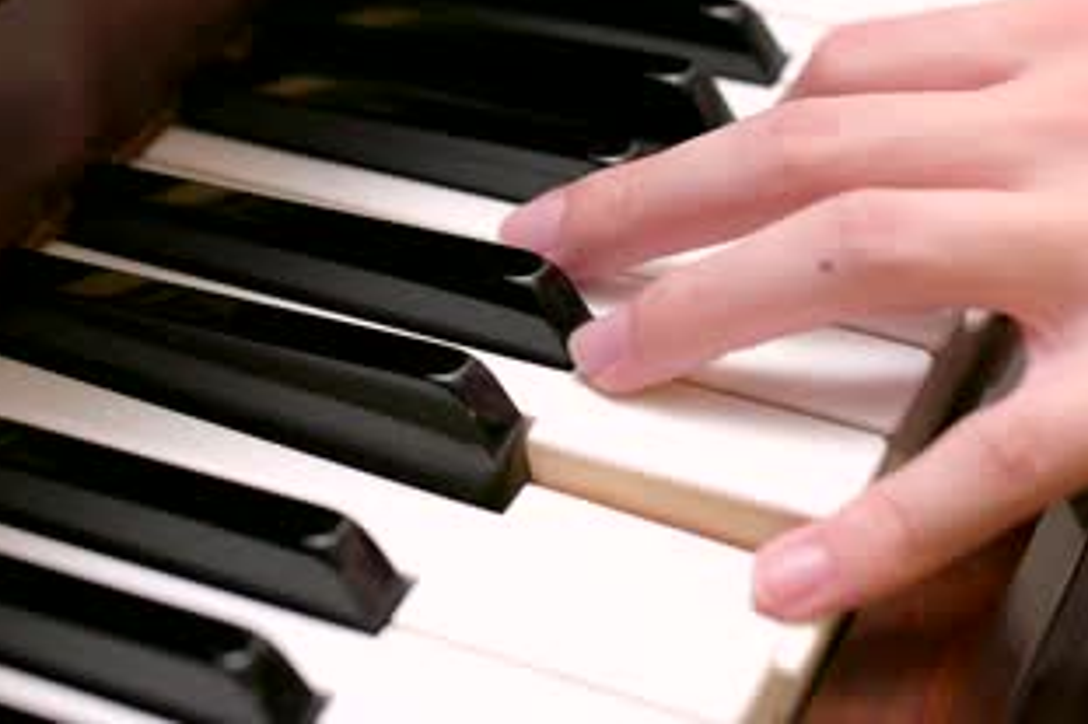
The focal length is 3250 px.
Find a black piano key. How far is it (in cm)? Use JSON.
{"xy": [117, 508], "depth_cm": 48.8}
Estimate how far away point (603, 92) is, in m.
0.570
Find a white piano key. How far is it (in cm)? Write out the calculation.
Location: (694, 428)
Opposite edges: (57, 253), (883, 463)
Apparent size = √((883 − 57)² + (463 − 253)²) = 852 px
Real size ≈ 13.0 cm
Distance from the camera = focal length × real size ÷ apparent size = 3250 × 13.0 ÷ 852 = 49.6 cm
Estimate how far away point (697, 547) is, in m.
0.484
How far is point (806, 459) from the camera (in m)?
0.493
